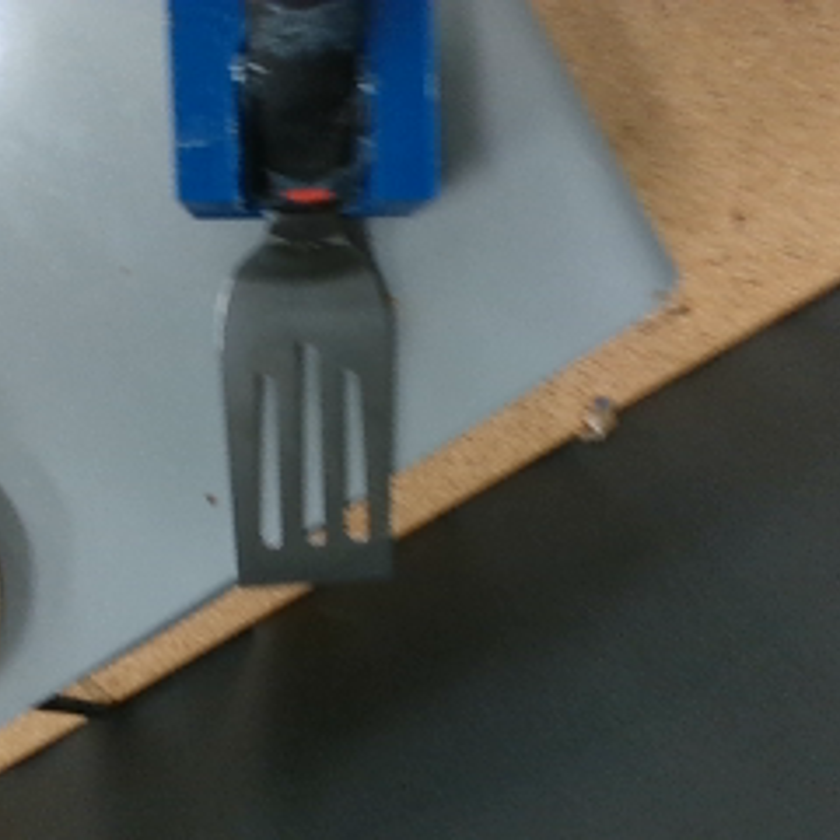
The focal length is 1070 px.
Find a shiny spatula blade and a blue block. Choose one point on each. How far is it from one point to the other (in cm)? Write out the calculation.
Shiny spatula blade: pixel (306, 320), depth: about 25.9 cm
Blue block: pixel (404, 106), depth: about 19.9 cm
Gap in the image plane: about 4.0 cm
Depth gap = 25.9 - 19.9 = 6.0 cm
Straight-line distance = sqrt(gap in the image plane^2 + depth gap^2) = sqrt(4.0^2 + 6.0^2) = 7.2 cm
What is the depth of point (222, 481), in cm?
27.5
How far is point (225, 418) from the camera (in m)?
0.268
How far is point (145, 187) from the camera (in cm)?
24.6
